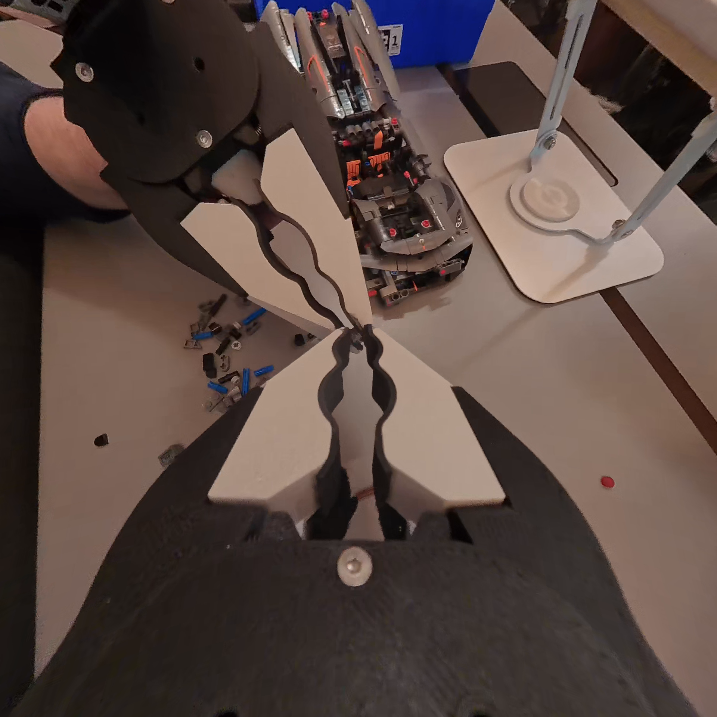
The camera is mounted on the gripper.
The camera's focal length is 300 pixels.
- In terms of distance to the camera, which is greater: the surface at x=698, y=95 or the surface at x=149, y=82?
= surface at x=698, y=95
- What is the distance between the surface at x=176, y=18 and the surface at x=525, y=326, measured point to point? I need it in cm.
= 29.3
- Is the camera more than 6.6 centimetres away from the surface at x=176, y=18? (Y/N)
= Y
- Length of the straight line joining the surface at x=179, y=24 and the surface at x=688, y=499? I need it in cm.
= 40.6
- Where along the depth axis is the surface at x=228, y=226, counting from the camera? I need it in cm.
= 13.4
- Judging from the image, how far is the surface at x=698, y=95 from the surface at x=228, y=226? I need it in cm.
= 206.7
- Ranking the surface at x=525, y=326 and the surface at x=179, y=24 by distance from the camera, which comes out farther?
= surface at x=525, y=326
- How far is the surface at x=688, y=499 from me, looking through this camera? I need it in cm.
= 22.9
